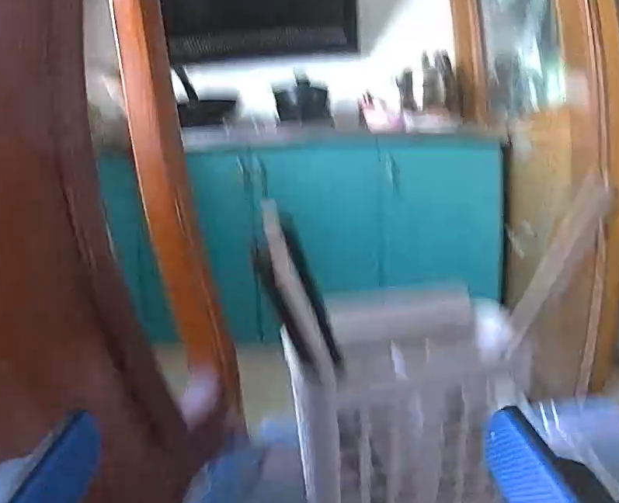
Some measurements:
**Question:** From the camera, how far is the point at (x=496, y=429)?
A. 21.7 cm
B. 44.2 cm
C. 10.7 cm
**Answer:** C. 10.7 cm

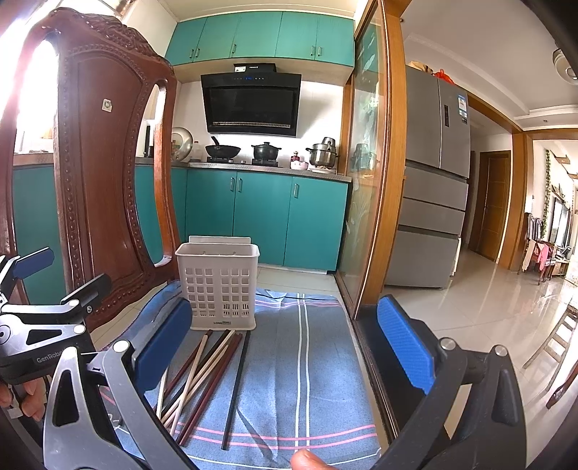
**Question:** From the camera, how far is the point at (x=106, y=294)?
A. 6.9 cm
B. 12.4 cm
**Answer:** B. 12.4 cm

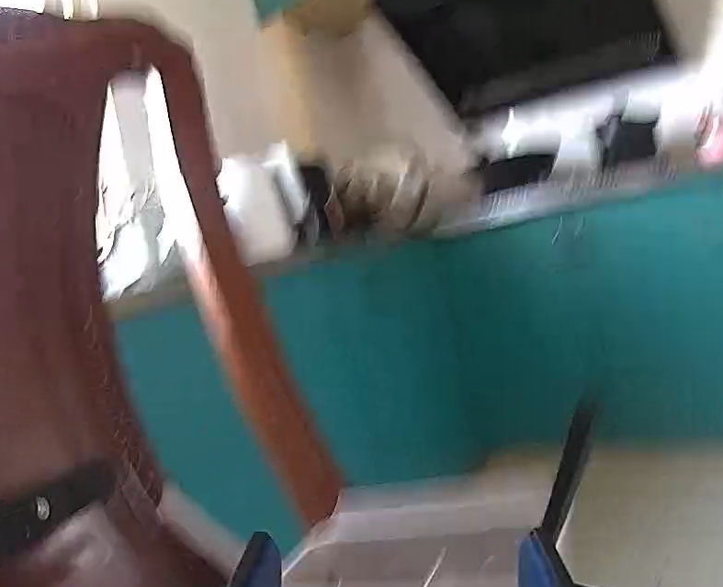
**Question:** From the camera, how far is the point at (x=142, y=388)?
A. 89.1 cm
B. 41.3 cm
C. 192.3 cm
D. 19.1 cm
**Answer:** A. 89.1 cm

